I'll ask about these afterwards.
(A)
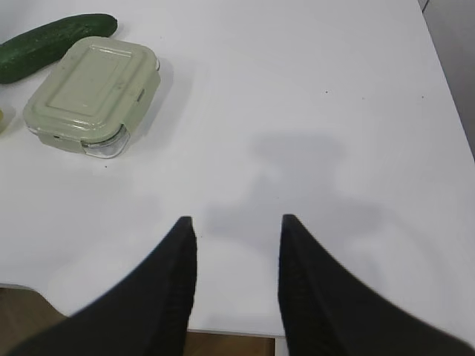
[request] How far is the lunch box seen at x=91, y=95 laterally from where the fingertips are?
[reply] left 5.5 in
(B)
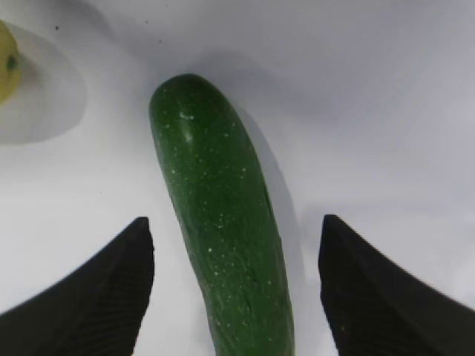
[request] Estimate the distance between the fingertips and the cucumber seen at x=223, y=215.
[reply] 0.9 in
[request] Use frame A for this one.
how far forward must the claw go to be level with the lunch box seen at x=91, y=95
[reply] 10.6 in
